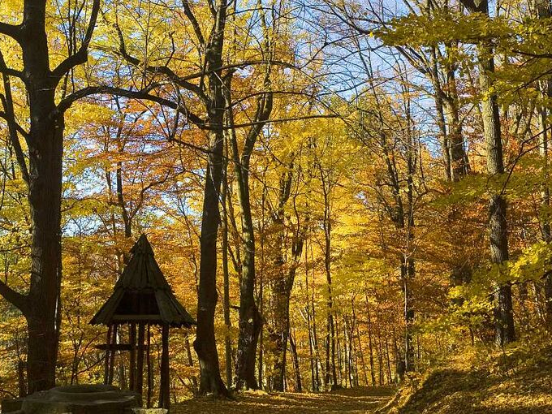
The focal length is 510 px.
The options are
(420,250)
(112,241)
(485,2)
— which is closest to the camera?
(485,2)

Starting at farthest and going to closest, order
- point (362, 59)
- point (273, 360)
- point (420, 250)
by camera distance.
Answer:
point (273, 360)
point (420, 250)
point (362, 59)

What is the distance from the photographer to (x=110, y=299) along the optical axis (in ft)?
24.2

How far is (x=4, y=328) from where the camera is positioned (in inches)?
582

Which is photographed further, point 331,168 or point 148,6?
point 331,168

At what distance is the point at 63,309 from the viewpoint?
15088 millimetres

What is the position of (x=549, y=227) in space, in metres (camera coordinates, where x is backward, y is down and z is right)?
(-11.44, 0.47, 6.20)

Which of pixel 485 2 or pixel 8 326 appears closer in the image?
pixel 485 2

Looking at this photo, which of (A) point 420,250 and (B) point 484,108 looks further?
(A) point 420,250

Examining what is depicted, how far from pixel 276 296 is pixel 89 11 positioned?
11.1 metres

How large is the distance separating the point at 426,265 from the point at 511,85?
34.7 feet

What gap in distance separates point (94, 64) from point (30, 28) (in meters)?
3.14

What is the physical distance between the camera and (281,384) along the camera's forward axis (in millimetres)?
18155

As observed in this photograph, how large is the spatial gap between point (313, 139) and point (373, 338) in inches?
605

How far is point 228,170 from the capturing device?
14681 millimetres

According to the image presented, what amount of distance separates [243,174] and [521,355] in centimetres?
753

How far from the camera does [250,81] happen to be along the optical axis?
11293 millimetres

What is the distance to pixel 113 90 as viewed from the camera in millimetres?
4725

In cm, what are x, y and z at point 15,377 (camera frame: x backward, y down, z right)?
(-1476, 494, -756)

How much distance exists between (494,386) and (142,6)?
7266 millimetres

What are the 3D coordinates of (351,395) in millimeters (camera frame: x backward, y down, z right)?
(-14439, 5387, 2167)

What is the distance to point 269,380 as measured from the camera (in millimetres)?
21174

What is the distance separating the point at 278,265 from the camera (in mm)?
16094
